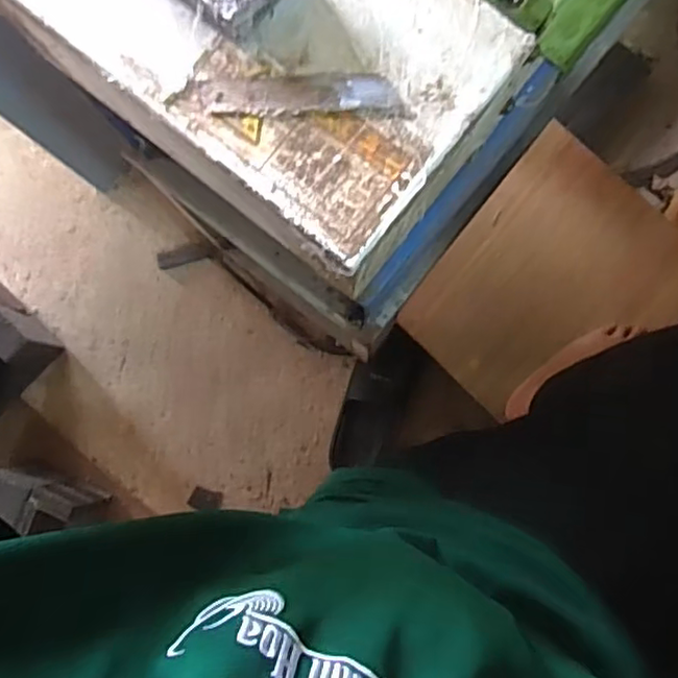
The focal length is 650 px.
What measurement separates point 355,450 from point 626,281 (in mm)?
521

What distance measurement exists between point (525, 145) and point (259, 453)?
2.429 feet

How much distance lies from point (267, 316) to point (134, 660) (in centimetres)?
101.2

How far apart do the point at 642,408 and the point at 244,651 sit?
64.1 cm

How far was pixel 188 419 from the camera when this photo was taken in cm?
119.7

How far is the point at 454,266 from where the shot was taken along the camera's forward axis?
41.25 inches

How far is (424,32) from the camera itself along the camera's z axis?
12.78 inches

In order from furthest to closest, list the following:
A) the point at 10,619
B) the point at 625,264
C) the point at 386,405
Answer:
the point at 386,405, the point at 625,264, the point at 10,619

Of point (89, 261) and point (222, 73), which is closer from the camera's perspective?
point (222, 73)

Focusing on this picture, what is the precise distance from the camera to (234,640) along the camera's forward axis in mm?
208

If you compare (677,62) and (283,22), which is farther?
(677,62)

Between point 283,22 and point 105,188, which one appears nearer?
point 283,22

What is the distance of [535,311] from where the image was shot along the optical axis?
40.47 inches

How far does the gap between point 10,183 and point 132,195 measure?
0.817 ft

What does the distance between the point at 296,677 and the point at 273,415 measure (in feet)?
3.246

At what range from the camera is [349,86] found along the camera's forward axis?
0.320 m

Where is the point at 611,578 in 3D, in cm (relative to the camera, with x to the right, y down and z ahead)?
(30.4, 26.7, 72.3)

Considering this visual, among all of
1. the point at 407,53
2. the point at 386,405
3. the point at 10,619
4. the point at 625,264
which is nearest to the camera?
the point at 10,619

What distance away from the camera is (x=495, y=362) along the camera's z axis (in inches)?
40.56

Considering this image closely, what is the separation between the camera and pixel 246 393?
1.201 m

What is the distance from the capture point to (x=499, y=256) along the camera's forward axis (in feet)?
3.417

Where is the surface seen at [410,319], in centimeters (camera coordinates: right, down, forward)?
(11.5, -3.1, 104.7)

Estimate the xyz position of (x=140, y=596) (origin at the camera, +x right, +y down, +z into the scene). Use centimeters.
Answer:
(-6.7, 8.7, 22.0)
